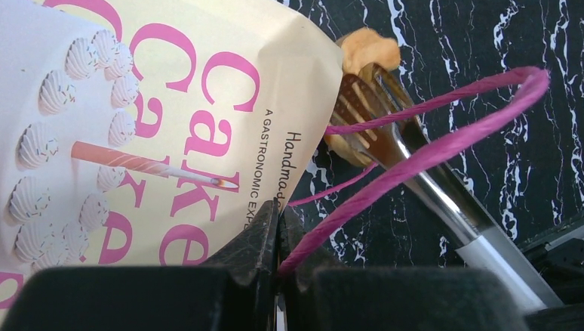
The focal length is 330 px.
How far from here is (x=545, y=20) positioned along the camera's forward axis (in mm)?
431

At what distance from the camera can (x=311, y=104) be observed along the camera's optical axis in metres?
0.149

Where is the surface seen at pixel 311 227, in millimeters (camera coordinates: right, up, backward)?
(18, -57, -300)

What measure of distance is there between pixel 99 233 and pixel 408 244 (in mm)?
299

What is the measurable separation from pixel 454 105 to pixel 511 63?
11.0cm

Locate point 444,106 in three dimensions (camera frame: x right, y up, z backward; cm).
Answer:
(16.8, 6.4, -36.5)

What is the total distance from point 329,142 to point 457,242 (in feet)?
0.424

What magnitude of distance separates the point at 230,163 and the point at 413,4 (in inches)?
11.63

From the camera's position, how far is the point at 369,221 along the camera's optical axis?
0.327 m

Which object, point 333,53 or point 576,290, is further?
point 576,290

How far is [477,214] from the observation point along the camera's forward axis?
0.698 feet

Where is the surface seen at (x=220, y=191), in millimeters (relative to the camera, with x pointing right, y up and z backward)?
(-33, -12, -152)

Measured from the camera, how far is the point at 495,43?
39.4 centimetres

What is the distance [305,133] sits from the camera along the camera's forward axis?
146mm

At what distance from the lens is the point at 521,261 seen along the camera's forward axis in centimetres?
20.9

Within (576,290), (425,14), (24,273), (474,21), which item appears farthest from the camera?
(474,21)

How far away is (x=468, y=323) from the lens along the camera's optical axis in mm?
31

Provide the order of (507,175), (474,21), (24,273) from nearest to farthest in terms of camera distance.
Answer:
(24,273) → (474,21) → (507,175)

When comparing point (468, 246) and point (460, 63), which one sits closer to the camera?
point (468, 246)

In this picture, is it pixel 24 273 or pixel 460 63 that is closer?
pixel 24 273

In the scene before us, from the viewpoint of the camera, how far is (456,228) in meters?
0.215

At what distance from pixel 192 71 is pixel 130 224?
7.9 cm

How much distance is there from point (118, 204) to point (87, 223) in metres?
0.015
